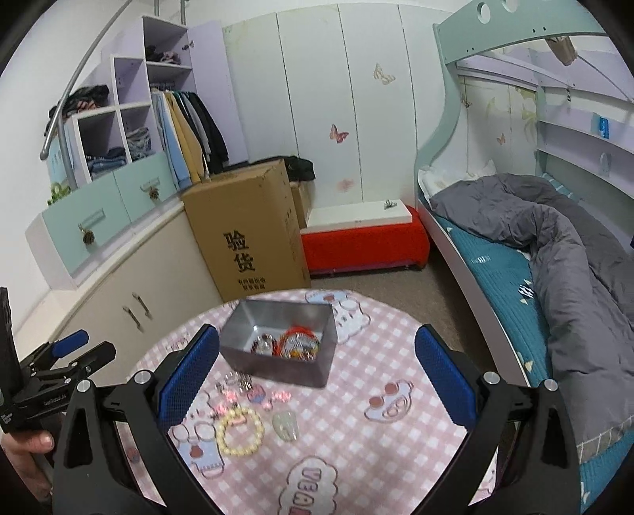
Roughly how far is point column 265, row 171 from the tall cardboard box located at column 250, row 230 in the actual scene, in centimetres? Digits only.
26.3
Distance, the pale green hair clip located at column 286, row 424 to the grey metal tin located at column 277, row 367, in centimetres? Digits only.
7.4
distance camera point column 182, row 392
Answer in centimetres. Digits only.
6.9
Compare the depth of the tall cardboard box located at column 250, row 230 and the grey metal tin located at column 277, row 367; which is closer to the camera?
grey metal tin
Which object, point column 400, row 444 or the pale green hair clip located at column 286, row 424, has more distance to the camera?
pale green hair clip located at column 286, row 424
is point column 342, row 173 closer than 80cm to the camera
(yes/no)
no
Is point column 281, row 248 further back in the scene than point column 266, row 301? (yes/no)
yes
